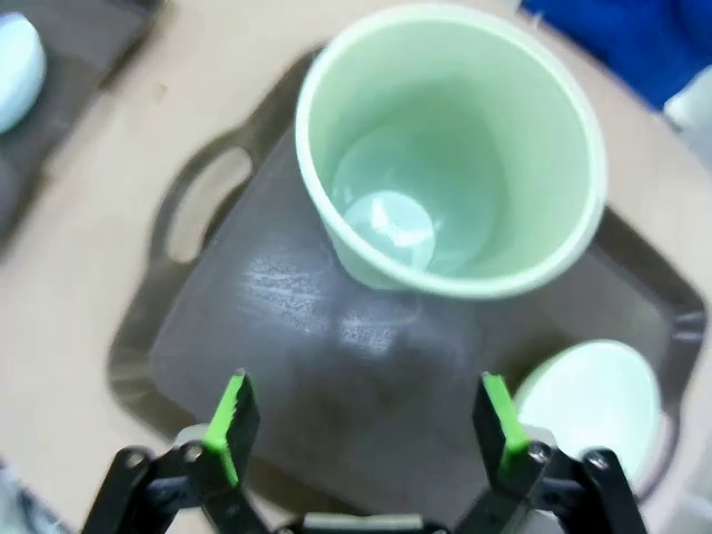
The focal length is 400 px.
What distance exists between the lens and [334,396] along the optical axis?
25.0cm

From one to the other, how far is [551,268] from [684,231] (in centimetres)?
31.3

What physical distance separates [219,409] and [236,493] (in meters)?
0.037

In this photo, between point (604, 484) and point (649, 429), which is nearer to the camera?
point (604, 484)

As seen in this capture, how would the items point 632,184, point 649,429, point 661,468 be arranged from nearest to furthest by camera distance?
point 649,429, point 661,468, point 632,184

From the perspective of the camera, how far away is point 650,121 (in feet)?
0.960

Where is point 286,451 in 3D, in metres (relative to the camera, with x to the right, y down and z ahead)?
(-0.046, 0.116, 0.246)

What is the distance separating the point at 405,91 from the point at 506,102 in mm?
42

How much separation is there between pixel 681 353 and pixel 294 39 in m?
0.407

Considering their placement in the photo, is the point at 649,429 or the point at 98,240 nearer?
the point at 649,429

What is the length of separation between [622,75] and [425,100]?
29.0cm

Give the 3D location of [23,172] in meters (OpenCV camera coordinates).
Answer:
(-0.281, -0.086, 0.251)

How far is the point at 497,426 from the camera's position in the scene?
10.7cm

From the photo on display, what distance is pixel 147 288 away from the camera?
0.228 m

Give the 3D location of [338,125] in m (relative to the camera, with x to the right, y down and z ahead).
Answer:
(-0.007, -0.059, 0.154)

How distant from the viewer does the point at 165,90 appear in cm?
26.6

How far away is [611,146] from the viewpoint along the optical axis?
286 millimetres

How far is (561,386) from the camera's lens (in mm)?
210

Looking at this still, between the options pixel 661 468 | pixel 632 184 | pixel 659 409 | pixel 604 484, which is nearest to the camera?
pixel 604 484

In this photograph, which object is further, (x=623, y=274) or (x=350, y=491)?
(x=623, y=274)

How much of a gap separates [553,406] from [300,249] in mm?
182

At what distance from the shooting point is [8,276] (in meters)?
0.247

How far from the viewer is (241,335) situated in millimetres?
250
